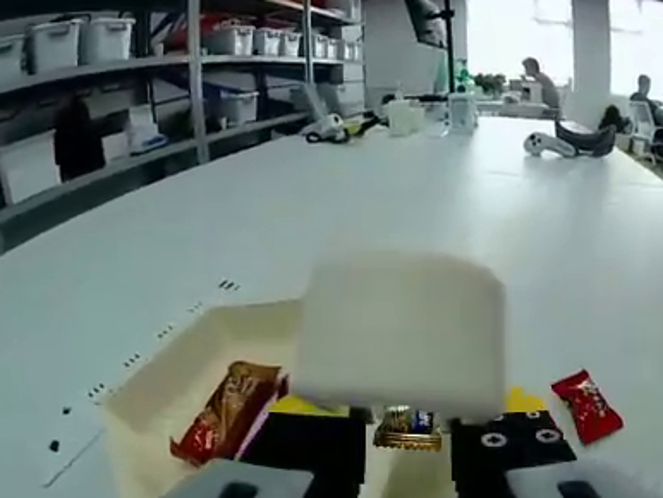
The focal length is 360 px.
Depth estimate for the container near (158, 383), please. Reply in plain English.
Answer: Looking through the camera, the container near (158, 383) is about 0.20 metres away.
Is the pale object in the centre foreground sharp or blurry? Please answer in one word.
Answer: Blurry
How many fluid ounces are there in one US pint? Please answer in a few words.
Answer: 16 US fluid ounces
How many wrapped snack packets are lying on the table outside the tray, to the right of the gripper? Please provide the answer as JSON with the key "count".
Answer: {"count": 1}
So how far away from us is point (236, 296) in this picture? Reply in plain English.
Answer: The distance between the lens and point (236, 296) is 0.33 metres.
Compute the depth of point (577, 112) in camera coordinates. Reply in plain English.
Answer: The distance from the camera to point (577, 112) is 4.12 metres.
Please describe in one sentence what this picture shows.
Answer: A robotic gripper holds a small wrapped item above a pale tray on a large white table, with other snack packets nearby and storage shelves and people in the background.
What distance separates the red-brown snack packet near (227, 411) from the camera? Reply in plain English.
Answer: The camera sees the red-brown snack packet near (227, 411) at a depth of 0.18 metres.
